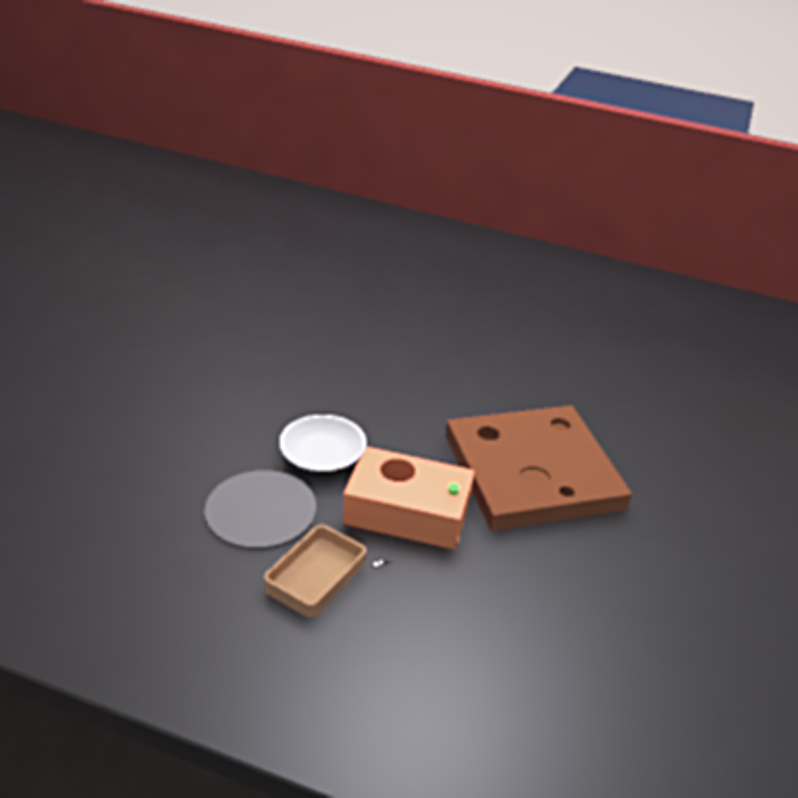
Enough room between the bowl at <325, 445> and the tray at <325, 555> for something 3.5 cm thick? yes
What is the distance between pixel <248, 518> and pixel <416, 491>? 15.9 cm
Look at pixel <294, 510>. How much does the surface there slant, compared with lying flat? 0°
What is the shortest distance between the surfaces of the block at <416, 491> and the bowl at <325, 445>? 0.9 cm
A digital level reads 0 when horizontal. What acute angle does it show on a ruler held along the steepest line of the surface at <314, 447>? 2°
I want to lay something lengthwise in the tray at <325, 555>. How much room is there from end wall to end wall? 7.7 cm
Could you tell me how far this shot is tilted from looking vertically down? 53°
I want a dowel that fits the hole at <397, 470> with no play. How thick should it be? 3.5 cm
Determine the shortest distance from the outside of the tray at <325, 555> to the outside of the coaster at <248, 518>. 1.4 cm
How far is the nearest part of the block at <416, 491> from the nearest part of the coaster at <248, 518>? 2.8 cm
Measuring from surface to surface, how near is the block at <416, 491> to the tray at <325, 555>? 2.6 cm
